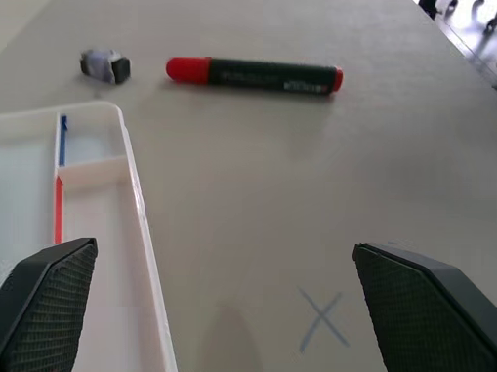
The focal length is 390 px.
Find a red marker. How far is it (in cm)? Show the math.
Location: (255, 74)
Edge pixels: (166, 67), (341, 81)
Span in pixels = √((341 - 166)² + (81 - 67)²) = 176 px
True span ≈ 12.7 cm
Depth = focal length × true span / span in pixels = 390 × 12.7 / 176 = 28.1 cm
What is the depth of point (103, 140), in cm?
23.6
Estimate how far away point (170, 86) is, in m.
0.295
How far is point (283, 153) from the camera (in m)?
0.238
